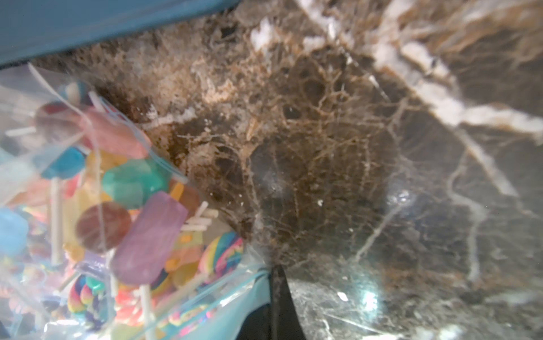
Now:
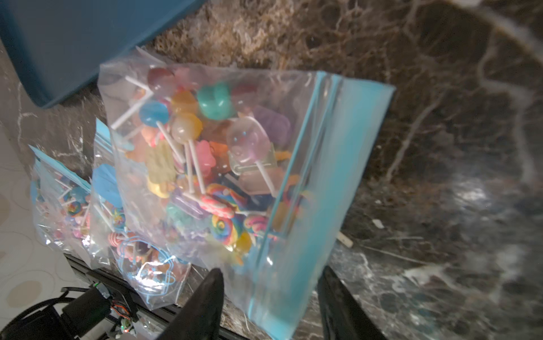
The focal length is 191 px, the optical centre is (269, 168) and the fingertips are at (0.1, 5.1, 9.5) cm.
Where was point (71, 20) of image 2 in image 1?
out of view
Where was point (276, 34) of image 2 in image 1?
[248, 92]
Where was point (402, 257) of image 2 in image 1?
[362, 326]
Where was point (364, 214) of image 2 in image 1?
[330, 287]
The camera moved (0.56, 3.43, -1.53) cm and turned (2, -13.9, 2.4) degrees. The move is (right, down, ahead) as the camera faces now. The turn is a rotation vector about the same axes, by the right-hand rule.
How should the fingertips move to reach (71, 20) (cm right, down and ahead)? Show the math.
In image 1: out of view, so can't triangulate
Estimated depth ≈ 15.9 cm
Right of the camera ≈ -16.7 cm
Down from the camera ≈ -11.5 cm
Offset = (right, down, depth) − fingertips = (-16.7, -11.5, 15.9) − (0.1, 5.1, 9.5) = (-16.8, -16.6, 6.4) cm
Between the fingers? no
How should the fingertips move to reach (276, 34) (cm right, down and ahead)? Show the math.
In image 1: (248, 92)
Lens distortion: small, but non-square pixels can throw off triangulation
Estimated depth ≈ 9.1 cm
Right of the camera ≈ 0.3 cm
Down from the camera ≈ -5.9 cm
Offset = (right, down, depth) − fingertips = (0.3, -5.9, 9.1) − (0.1, 5.1, 9.5) = (0.2, -11.0, -0.4) cm
Between the fingers? no
